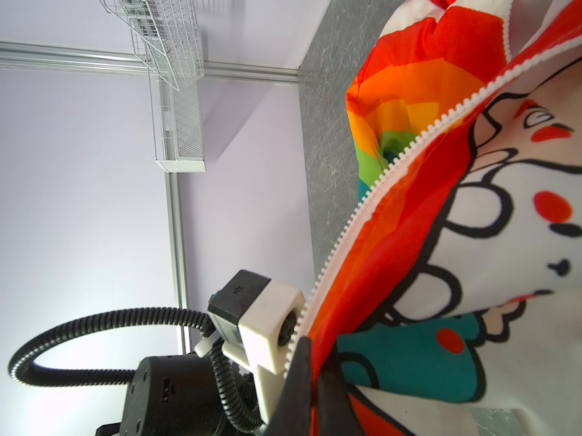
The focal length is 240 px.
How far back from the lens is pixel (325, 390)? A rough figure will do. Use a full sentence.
Seen from the camera, pixel (325, 390) lies at a depth of 7 cm.

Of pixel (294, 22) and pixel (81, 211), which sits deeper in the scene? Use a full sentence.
Depth comparison of pixel (294, 22) and pixel (81, 211): the farther is pixel (81, 211).

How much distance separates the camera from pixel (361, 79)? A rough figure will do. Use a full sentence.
The depth at pixel (361, 79) is 29 cm.

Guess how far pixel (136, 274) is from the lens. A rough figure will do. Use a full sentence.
Seen from the camera, pixel (136, 274) lies at a depth of 71 cm.

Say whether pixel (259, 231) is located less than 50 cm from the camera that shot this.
no

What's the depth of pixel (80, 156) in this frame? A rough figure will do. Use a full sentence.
From the lens, pixel (80, 156) is about 69 cm away.

